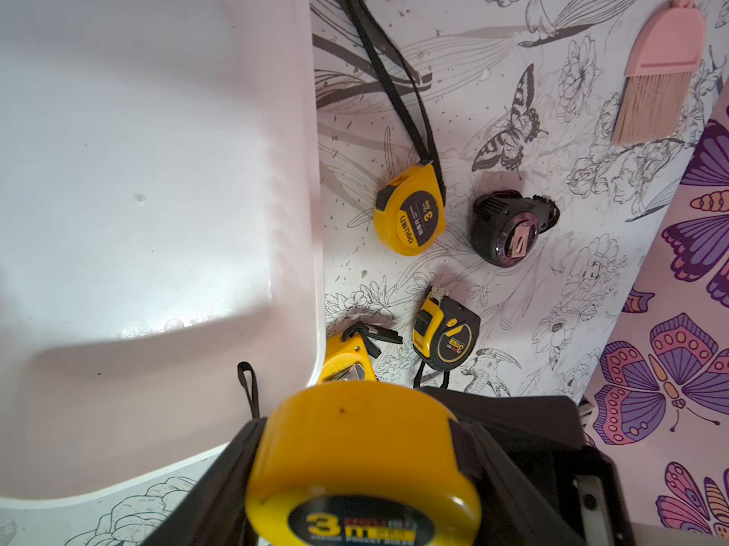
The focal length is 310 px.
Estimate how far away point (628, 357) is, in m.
0.534
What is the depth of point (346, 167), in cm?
21.4
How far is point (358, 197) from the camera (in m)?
0.226
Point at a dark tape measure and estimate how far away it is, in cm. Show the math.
Pixel: (512, 217)
Edge pixels: (480, 197), (533, 244)
Apparent size = √((533 − 480)² + (244 − 197)²) = 71 px
Physical size ≈ 6.2 cm
Distance from the camera = focal length × physical size / apparent size = 310 × 6.2 / 71 = 27.1 cm
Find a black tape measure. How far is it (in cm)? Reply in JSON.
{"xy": [448, 324], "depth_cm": 26.9}
